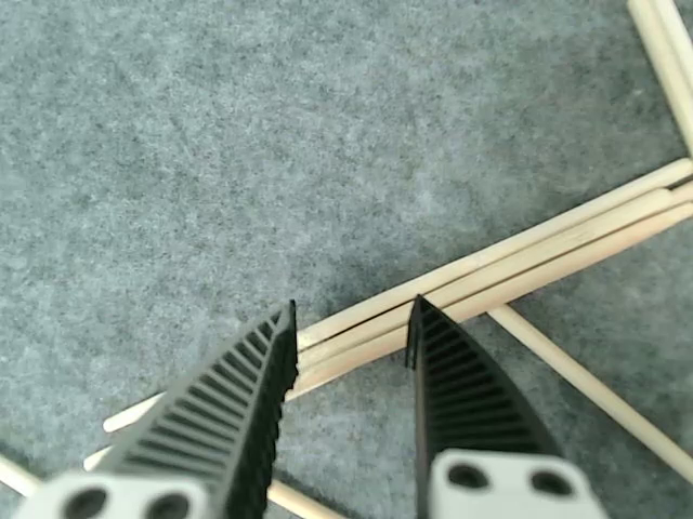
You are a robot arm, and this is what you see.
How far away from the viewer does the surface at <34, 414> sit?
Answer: Looks like 0.159m.
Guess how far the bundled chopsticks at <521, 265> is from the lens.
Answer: Its depth is about 0.144m.
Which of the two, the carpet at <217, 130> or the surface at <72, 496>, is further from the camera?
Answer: The carpet at <217, 130> is the farther one.
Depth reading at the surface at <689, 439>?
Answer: 0.144m from the camera.
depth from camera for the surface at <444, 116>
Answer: Looks like 0.154m.
